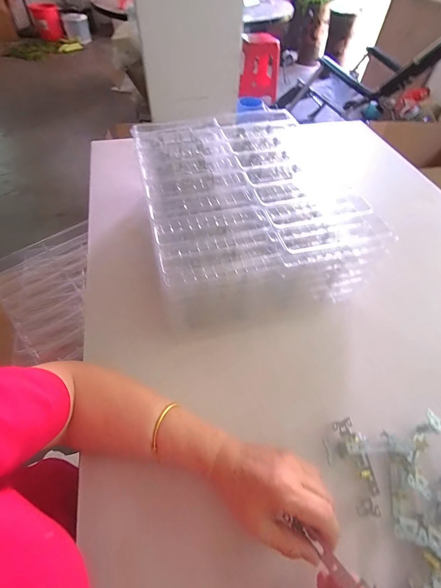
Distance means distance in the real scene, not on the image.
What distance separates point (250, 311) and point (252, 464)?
8.56 inches

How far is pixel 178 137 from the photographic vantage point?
57.4 cm

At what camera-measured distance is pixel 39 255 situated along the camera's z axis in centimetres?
86.9

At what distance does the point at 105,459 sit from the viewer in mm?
355

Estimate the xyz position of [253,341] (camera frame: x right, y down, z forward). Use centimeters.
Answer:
(5.5, 7.9, 47.0)

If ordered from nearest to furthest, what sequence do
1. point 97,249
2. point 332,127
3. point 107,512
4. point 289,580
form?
point 289,580 → point 107,512 → point 97,249 → point 332,127

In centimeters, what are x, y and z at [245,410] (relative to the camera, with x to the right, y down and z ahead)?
(3.9, 17.7, 43.1)

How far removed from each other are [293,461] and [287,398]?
13.3 cm

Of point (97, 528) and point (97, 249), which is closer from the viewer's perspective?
point (97, 528)

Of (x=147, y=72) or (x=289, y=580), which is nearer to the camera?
(x=289, y=580)

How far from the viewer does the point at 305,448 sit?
39.3 centimetres

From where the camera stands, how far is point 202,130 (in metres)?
0.597

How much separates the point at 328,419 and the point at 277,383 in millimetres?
85

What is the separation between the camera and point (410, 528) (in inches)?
12.59

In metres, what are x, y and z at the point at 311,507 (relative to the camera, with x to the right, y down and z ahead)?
(0.085, 0.200, 0.265)

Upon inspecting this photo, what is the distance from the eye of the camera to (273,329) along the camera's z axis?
476mm

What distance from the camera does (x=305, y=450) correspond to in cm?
39.2

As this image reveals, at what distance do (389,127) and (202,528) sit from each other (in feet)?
7.352

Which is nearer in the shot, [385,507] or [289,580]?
[289,580]

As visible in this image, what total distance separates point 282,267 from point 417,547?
0.352m

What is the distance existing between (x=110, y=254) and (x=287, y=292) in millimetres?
381

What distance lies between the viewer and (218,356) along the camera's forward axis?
46.4 cm

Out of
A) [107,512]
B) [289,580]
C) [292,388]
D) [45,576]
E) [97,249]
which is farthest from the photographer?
[97,249]
